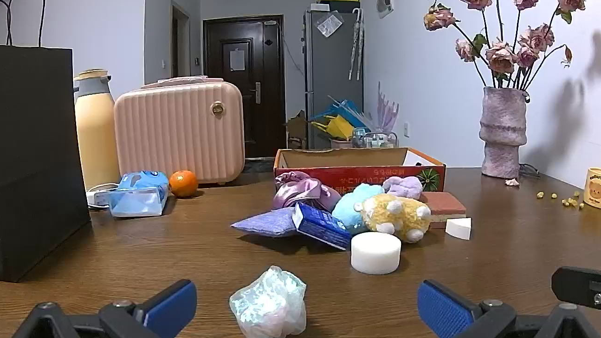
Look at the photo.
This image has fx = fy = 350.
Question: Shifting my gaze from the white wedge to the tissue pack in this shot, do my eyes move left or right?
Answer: left

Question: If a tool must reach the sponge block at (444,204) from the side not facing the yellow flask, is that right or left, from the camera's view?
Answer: right

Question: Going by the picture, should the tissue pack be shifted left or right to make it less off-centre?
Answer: right

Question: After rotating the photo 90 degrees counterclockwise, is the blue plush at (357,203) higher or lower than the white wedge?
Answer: lower

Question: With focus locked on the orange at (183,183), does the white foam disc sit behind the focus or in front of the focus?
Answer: in front of the focus

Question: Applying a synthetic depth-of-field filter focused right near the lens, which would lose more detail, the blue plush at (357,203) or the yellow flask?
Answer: the yellow flask

